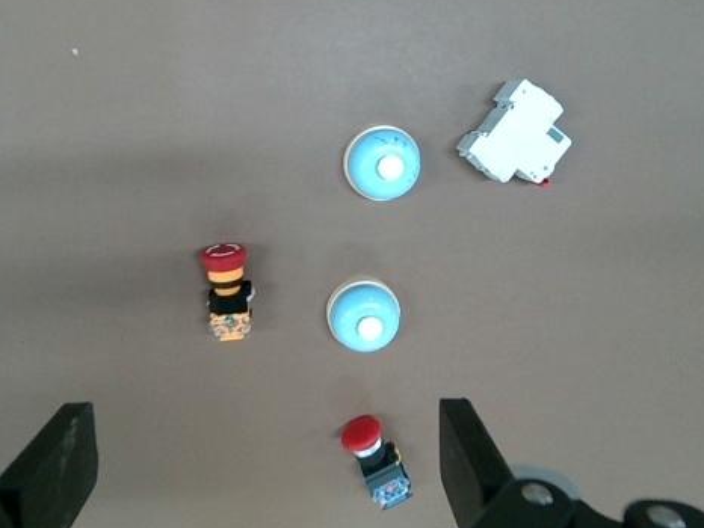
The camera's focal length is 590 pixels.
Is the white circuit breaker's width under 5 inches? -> yes
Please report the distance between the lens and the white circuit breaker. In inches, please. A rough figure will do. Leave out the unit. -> 19
